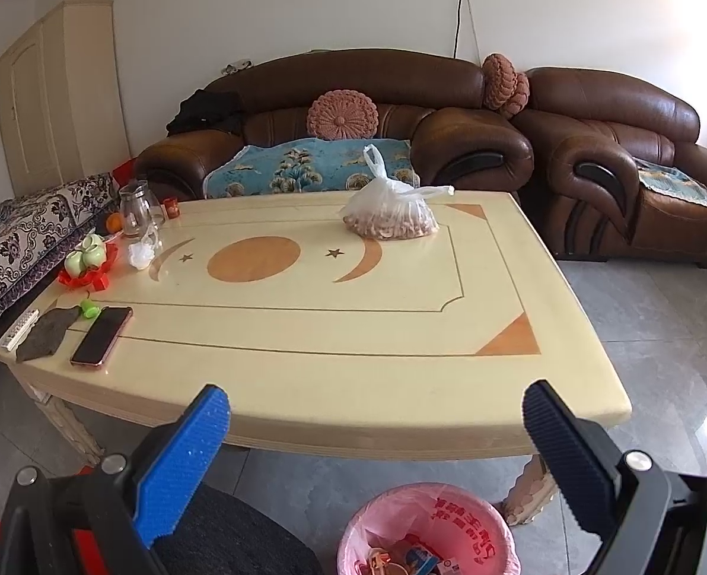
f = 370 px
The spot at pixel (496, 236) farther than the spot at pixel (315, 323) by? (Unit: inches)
The spot at pixel (496, 236) is farther by 7.8in.
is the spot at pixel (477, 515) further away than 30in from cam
No.
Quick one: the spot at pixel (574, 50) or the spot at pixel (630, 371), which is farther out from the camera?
The spot at pixel (574, 50) lies farther out.
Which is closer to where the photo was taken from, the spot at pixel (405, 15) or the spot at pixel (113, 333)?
That would be the spot at pixel (113, 333).
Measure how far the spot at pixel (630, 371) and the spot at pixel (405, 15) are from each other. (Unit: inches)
It comes to 83.9in.
